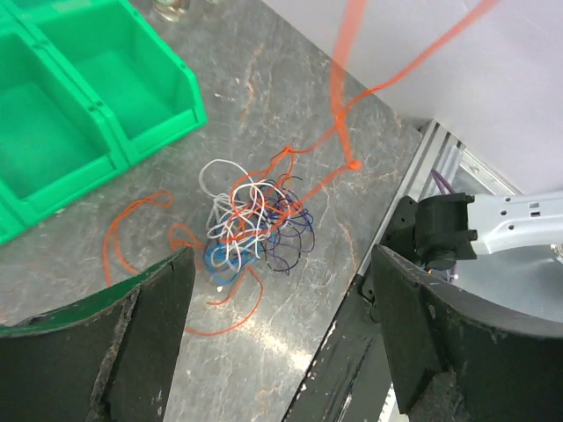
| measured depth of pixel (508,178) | 27.9 inches |
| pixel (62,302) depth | 14.2 inches |
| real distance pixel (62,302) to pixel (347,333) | 13.6 inches |
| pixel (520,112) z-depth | 23.6 inches |
